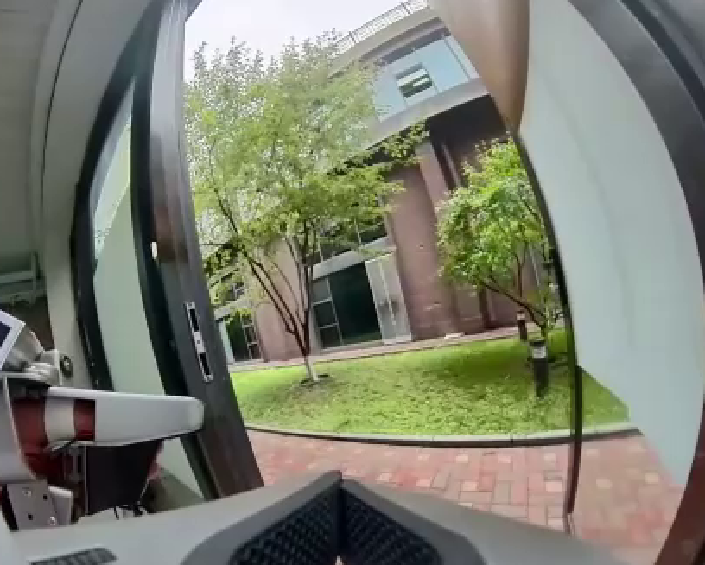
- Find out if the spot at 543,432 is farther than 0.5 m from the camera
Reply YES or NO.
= YES
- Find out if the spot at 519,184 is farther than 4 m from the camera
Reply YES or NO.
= NO
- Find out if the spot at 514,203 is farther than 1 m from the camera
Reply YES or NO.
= YES
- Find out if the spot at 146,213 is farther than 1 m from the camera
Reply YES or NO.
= NO
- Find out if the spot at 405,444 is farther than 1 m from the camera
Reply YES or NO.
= YES
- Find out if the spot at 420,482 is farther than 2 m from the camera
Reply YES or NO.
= NO
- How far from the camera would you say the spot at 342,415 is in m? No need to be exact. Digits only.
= 2.7
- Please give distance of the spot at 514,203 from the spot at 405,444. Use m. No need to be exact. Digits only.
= 2.5
